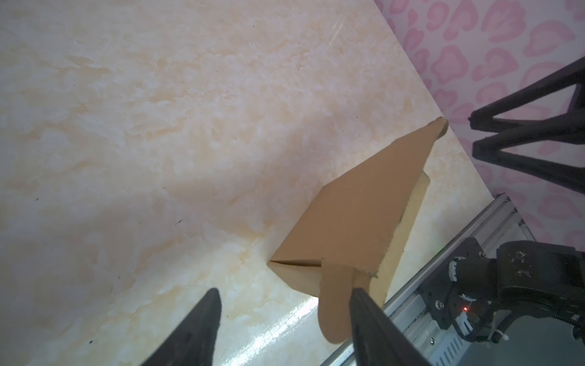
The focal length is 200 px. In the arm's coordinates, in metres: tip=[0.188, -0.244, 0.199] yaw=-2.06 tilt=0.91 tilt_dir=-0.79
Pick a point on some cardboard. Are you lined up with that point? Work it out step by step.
Cardboard: pixel (340, 250)
Going straight down, the gripper lands at: (232, 281)
Error right in the picture ≈ 0.052 m
Error up in the picture ≈ 0.023 m
Picture right, in the arm's axes = (cos(yaw), sin(yaw)) = (cos(-2.06), sin(-2.06)) = (-0.470, -0.883)
Picture up, in the arm's axes = (-sin(yaw), cos(yaw)) = (0.883, -0.470)
Move = error right × picture right + error up × picture up = 0.052 × (-0.470, -0.883) + 0.023 × (0.883, -0.470) = (-0.004, -0.057) m
Target = tip + move = (0.188, -0.244) + (-0.004, -0.057) = (0.184, -0.301) m
Length of the move = √((-0.004)² + (-0.057)²) = 0.057 m
Lined up (within 0.02 m)? 0.057 ≥ 0.02, so no
